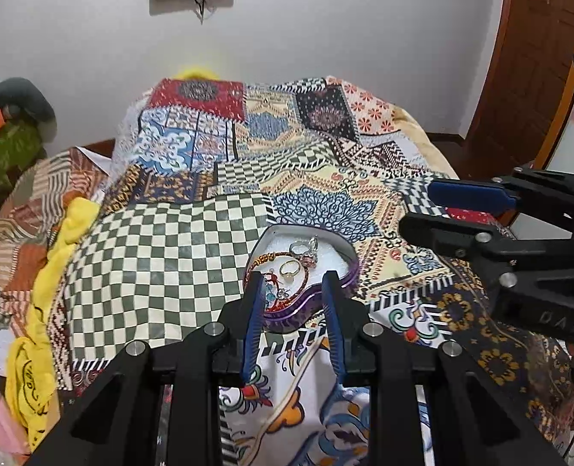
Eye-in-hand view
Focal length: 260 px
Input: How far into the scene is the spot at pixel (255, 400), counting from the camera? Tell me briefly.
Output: Looks like 168 mm.
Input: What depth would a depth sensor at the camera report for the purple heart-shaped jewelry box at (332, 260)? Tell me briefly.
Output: Somewhere near 227 mm.
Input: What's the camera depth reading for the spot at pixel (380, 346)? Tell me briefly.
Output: Its depth is about 71 mm.
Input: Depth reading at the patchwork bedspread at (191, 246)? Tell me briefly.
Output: It's about 265 mm away.
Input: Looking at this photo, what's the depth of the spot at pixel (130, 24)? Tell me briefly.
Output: It's about 793 mm away.
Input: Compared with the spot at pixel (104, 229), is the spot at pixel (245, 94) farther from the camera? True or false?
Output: true
